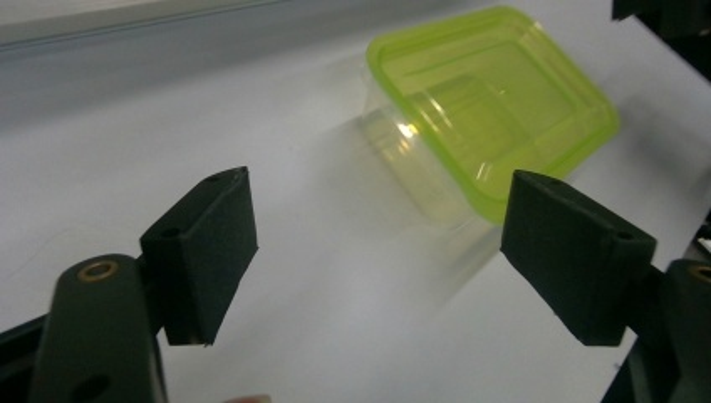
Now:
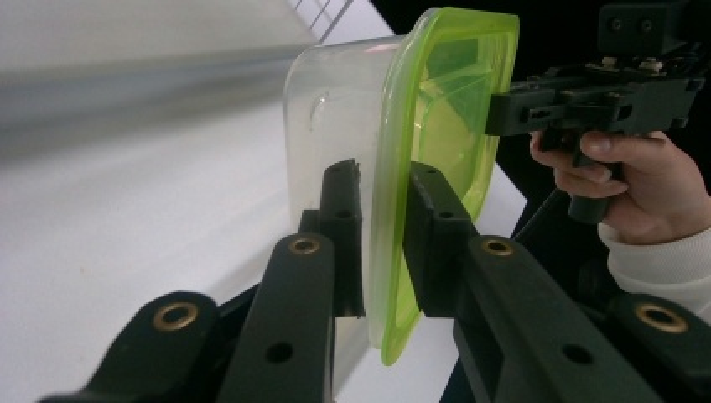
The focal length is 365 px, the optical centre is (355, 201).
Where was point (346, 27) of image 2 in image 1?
out of view
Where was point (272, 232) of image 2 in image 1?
hidden
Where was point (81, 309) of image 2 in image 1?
[290, 179]
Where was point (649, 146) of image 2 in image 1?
out of view
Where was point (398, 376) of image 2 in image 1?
hidden
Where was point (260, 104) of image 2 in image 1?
[419, 22]
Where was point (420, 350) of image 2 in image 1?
hidden
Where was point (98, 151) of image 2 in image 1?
[290, 60]
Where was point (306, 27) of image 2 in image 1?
out of view
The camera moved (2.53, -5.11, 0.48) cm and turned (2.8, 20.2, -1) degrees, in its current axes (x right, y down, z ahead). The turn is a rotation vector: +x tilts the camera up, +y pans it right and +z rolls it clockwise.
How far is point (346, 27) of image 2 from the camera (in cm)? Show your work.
In image 1: out of view, so can't triangulate
Depth ≈ 44.7 cm
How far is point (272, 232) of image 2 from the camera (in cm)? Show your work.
In image 1: hidden, so can't triangulate
Depth ≈ 24.2 cm
